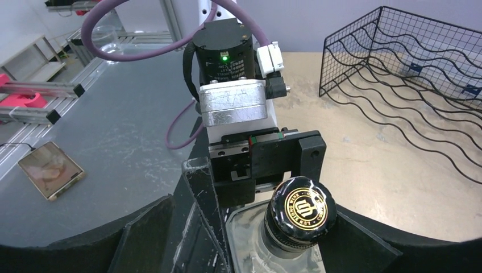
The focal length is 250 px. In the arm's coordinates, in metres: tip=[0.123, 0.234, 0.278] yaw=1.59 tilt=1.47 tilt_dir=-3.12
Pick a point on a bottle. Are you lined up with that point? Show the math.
Bottle: at (277, 228)
Going straight down, the gripper lands at: (248, 230)
Offset right in the picture ~ 0.018 m
Offset up in the picture ~ -0.029 m
Picture right, in the arm's axes = (cos(yaw), sin(yaw)) = (cos(1.59), sin(1.59)) = (-0.019, 1.000)
Picture up, in the arm's axes = (-sin(yaw), cos(yaw)) = (-1.000, -0.019)
Move = offset right * picture right + offset up * picture up = 0.018 * (-0.019, 1.000) + (-0.029) * (-1.000, -0.019) = (0.029, 0.019) m
Target = tip + move = (0.123, 0.234) + (0.029, 0.019) = (0.152, 0.253) m
Distance to move = sqrt(0.029**2 + 0.019**2) = 0.035 m
Lined up (within 0.02 m)? 0.035 >= 0.02, so no
